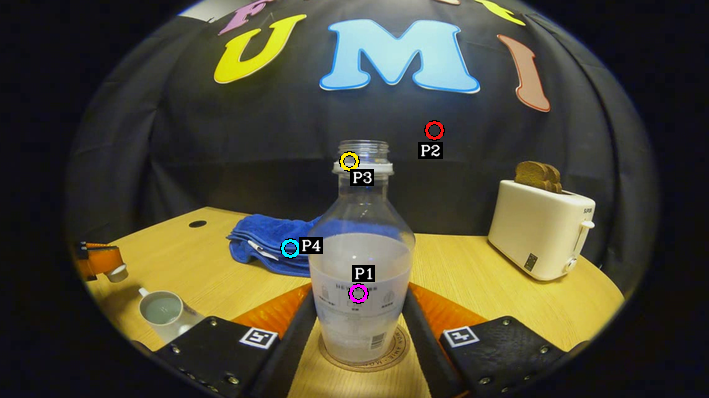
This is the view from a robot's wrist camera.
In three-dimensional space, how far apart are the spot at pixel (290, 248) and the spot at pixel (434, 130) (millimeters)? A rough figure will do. Roughly 358 millimetres
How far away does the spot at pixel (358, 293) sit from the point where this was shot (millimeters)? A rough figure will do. Roughly 91 millimetres
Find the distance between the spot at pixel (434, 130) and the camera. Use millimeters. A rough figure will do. Roughly 355 millimetres
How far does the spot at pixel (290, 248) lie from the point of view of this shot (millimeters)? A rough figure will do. Roughly 276 millimetres
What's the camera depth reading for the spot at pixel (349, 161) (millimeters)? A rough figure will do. Roughly 106 millimetres
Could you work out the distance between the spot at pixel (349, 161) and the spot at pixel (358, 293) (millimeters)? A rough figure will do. Roughly 79 millimetres
